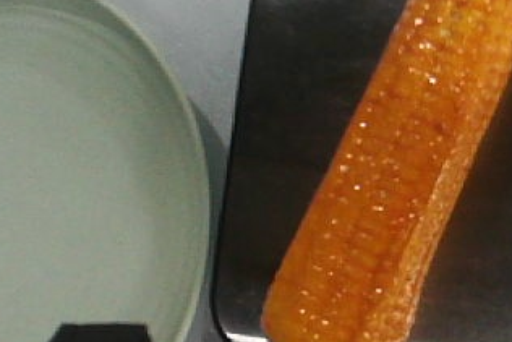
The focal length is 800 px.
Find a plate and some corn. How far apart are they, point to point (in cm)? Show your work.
Plate: at (15, 169), depth ≈ 31.9 cm
Corn: at (342, 299), depth ≈ 21.8 cm
Offset across the image ≈ 13.4 cm
Depth offset = 31.9 - 21.8 = 10.1 cm
Distance = sqrt(offset across the image^2 + depth offset^2) = sqrt(13.4^2 + 10.1^2) = 16.8 cm
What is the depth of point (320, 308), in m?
0.219
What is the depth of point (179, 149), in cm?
30.0
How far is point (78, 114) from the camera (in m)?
0.316
